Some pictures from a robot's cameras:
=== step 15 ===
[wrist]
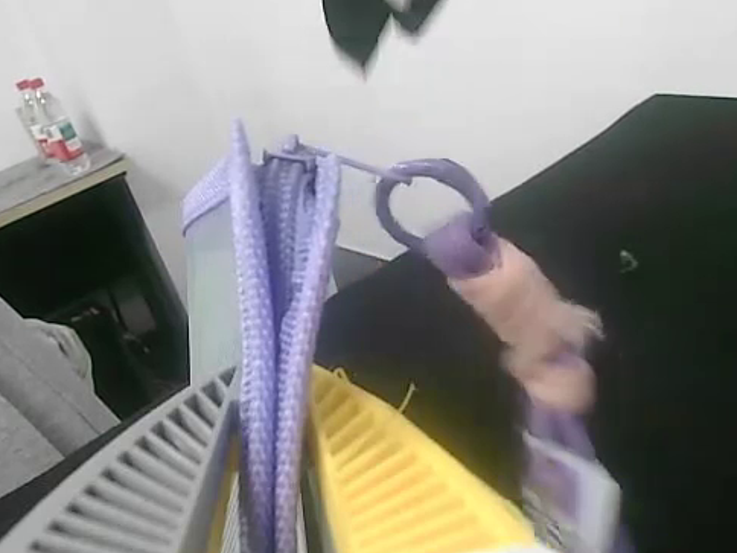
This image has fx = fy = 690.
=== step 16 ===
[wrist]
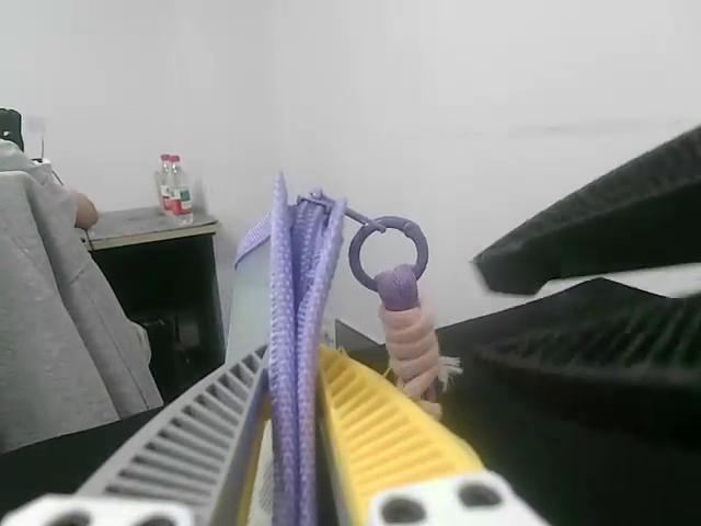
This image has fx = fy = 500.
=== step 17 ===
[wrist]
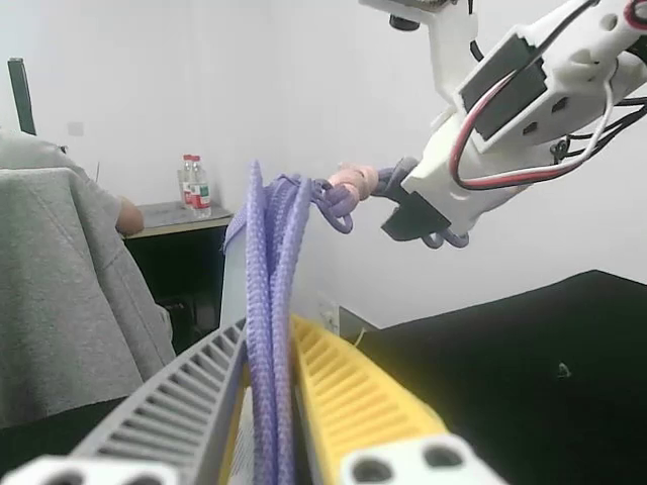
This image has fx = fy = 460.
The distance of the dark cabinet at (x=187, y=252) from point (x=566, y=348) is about 135.2 cm.
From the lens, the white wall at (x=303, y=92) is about 135.7 cm away.
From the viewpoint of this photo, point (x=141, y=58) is 174.8 cm away.
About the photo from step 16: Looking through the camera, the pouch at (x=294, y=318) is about 11.5 cm away.
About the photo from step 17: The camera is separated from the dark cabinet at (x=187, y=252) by 162.7 cm.
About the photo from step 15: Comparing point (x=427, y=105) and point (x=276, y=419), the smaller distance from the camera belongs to point (x=276, y=419).
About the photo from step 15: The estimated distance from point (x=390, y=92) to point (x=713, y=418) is 83.4 cm.
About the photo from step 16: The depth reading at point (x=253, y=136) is 157.2 cm.
